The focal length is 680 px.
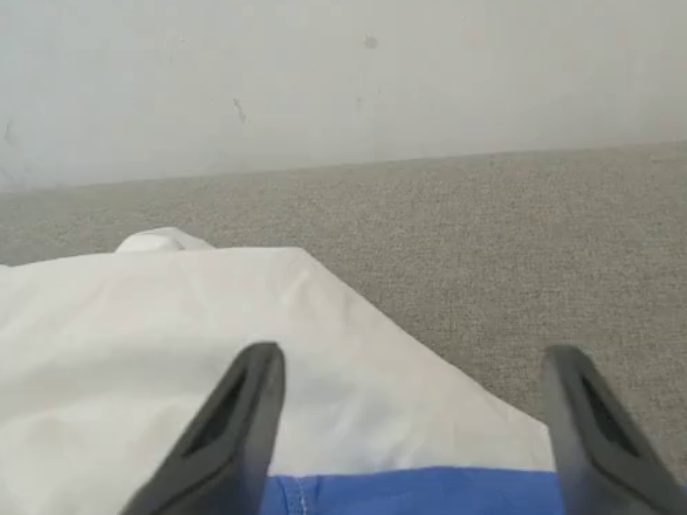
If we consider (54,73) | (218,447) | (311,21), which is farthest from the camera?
(54,73)

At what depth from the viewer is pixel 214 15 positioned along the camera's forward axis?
56.5 cm

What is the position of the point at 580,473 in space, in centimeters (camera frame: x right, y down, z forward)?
(3.1, 2.8, 8.4)

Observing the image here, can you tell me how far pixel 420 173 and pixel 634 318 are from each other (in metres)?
0.19

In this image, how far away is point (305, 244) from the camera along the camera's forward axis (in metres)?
0.38

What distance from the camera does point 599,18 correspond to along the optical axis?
49.8 centimetres

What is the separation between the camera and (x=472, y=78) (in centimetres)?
54.7

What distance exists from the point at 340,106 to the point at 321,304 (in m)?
0.38

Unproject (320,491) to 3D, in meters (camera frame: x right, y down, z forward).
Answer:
(-0.007, 0.072, 0.205)

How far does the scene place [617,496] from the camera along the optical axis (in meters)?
0.08

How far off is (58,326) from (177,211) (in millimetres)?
196

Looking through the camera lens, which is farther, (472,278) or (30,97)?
(30,97)

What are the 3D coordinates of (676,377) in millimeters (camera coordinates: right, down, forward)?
(131, 46, 250)

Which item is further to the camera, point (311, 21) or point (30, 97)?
point (30, 97)

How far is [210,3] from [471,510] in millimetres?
477

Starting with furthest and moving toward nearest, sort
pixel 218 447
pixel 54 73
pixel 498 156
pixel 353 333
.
pixel 54 73
pixel 498 156
pixel 353 333
pixel 218 447

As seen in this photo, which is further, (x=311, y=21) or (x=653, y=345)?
(x=311, y=21)

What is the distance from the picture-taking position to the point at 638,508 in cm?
7.4

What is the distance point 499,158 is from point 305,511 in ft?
1.03

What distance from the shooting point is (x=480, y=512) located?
19.3 centimetres

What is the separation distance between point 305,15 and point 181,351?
0.38 metres

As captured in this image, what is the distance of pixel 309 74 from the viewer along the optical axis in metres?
0.58

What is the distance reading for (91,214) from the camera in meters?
0.47
